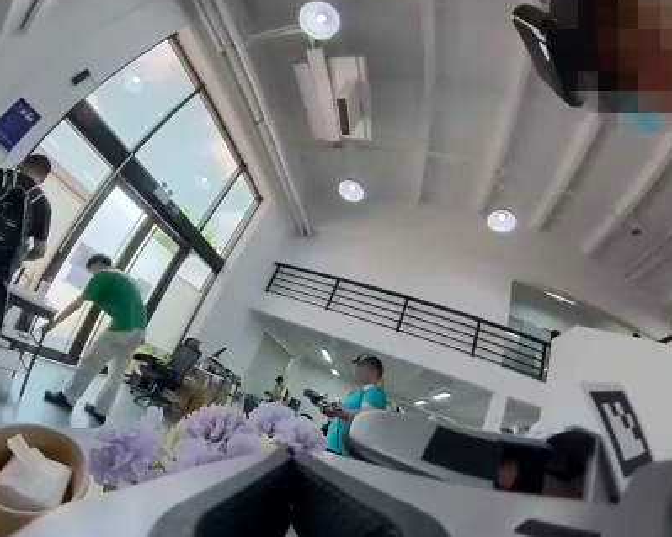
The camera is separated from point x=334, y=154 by 620.3 cm.
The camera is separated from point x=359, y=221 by 700.1 cm.
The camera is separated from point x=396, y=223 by 683.1 cm.
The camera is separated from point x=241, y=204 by 555.9 cm.
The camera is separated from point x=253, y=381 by 642.7 cm.
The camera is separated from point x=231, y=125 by 437.7 cm.
